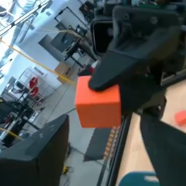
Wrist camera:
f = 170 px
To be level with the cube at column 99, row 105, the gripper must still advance 8 millimeters.
